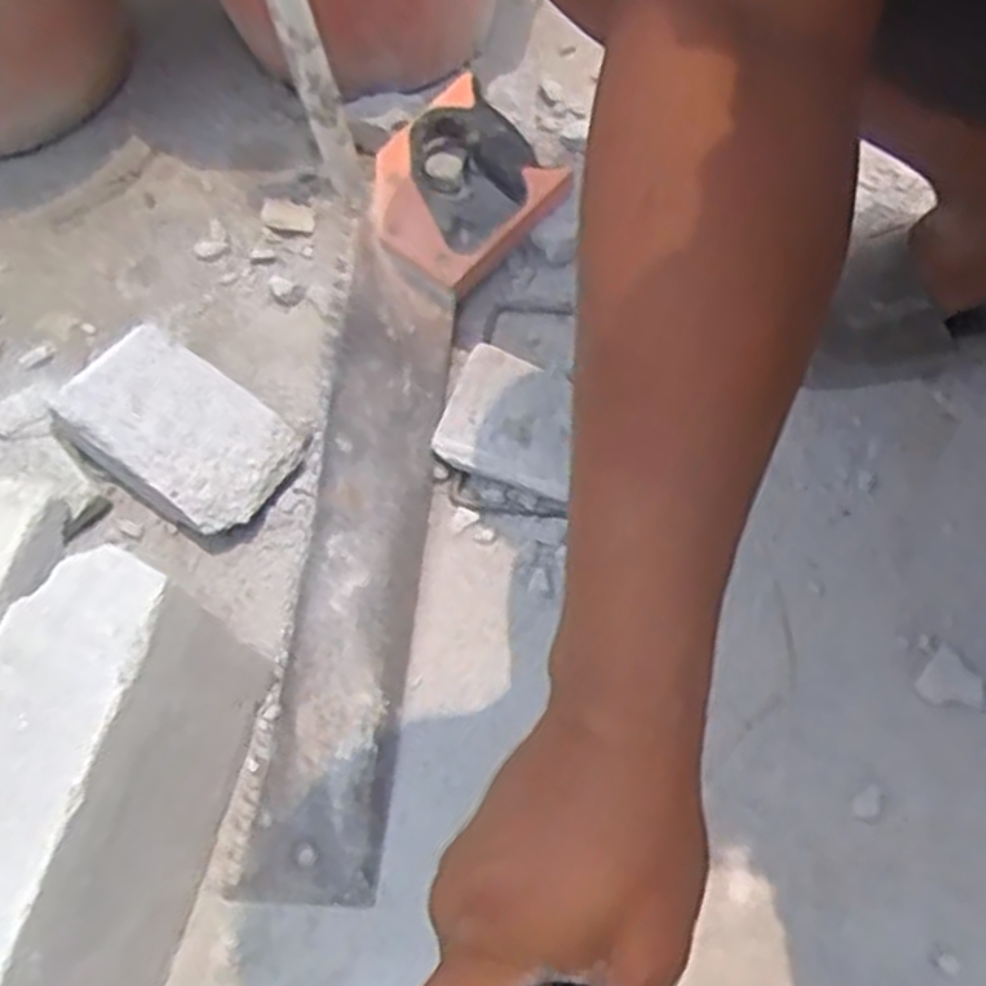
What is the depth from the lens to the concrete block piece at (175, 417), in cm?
59.0
